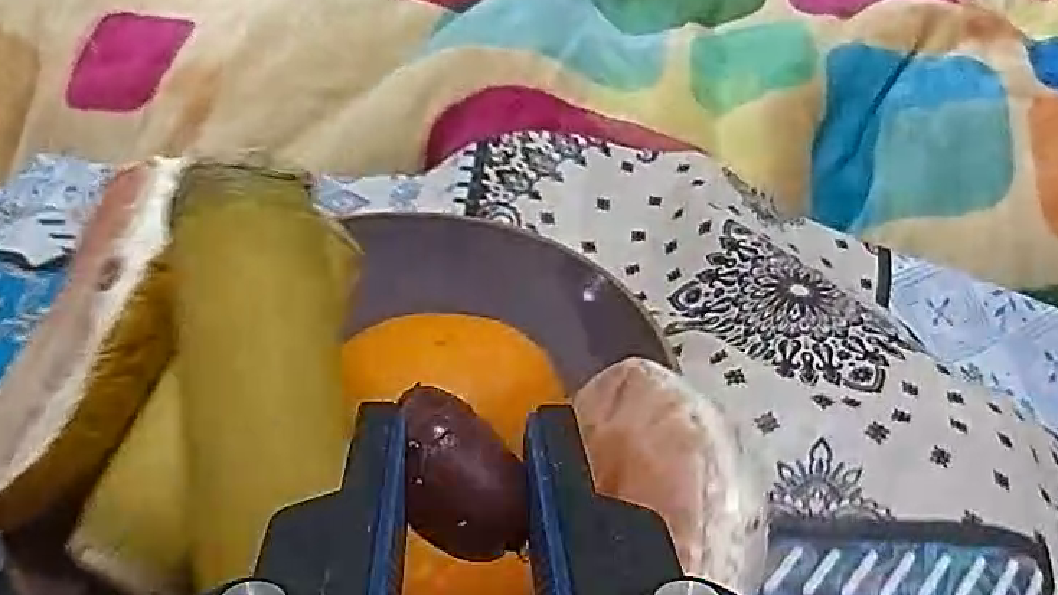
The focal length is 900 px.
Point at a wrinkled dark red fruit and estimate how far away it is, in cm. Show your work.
Location: (467, 483)
Edge pixels: (460, 400), (469, 560)
Size in pixels = sqrt((469 - 460)**2 + (560 - 400)**2) = 160 px
Real size ~ 2.1 cm
Depth = focal length * real size / size in pixels = 900 * 2.1 / 160 = 11.8 cm
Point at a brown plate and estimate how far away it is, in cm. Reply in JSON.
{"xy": [420, 261], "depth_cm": 30.5}
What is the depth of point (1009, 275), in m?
0.381
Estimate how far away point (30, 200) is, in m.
0.487
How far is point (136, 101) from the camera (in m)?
0.556
